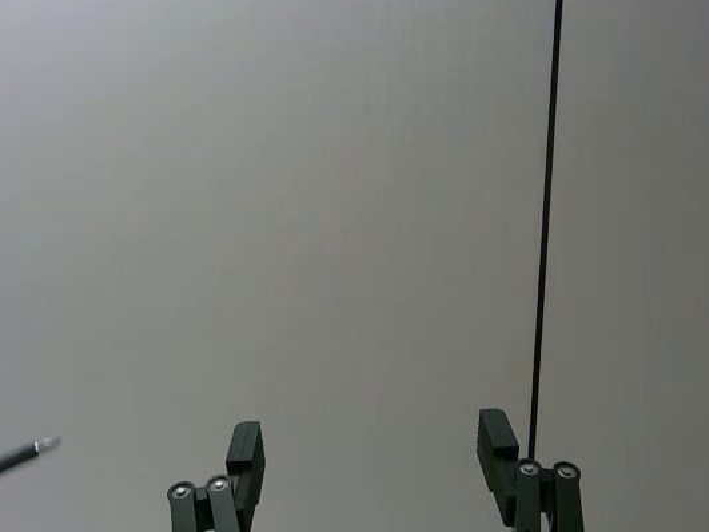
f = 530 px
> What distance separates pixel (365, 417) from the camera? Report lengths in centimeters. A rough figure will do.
Approximately 37 centimeters.
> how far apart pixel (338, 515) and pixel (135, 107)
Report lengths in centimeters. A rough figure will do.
About 36 centimeters, straight-line.
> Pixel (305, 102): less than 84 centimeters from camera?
yes
